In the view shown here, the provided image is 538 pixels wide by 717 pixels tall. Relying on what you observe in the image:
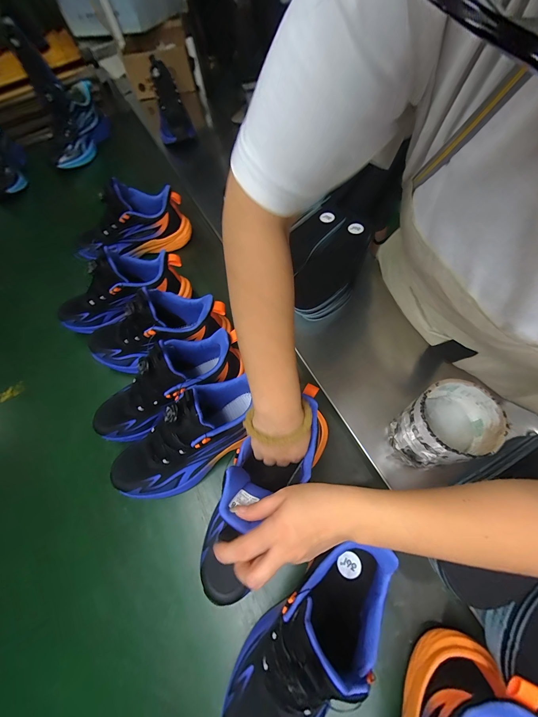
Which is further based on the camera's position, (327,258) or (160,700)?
(327,258)

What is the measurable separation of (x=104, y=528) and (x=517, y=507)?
1.621 ft

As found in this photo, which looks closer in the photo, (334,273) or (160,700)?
(160,700)

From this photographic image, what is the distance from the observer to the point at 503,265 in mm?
192

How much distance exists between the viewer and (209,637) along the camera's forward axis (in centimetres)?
34.4

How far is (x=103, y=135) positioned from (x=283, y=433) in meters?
1.156

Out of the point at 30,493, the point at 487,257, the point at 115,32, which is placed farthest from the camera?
the point at 115,32

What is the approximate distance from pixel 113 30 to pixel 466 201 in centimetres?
140.8

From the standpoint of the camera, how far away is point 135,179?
110.8cm

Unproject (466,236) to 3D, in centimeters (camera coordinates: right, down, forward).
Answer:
(14.2, -8.8, 20.1)

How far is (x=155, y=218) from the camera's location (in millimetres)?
585

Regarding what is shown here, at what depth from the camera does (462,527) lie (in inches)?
8.52

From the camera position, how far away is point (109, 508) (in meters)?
0.421

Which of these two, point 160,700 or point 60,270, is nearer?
point 160,700

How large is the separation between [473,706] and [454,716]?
0.020 metres

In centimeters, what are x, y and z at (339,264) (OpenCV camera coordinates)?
(13.9, -18.6, 55.3)

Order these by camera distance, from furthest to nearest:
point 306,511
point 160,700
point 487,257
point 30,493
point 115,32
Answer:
point 115,32
point 30,493
point 160,700
point 306,511
point 487,257

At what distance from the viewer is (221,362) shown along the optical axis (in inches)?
16.07

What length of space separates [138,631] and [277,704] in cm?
20.3

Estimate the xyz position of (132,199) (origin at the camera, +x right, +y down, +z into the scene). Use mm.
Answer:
(-295, -345, 605)

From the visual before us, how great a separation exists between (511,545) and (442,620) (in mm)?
212

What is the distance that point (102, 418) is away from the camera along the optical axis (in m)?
0.433

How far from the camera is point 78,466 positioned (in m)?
0.450
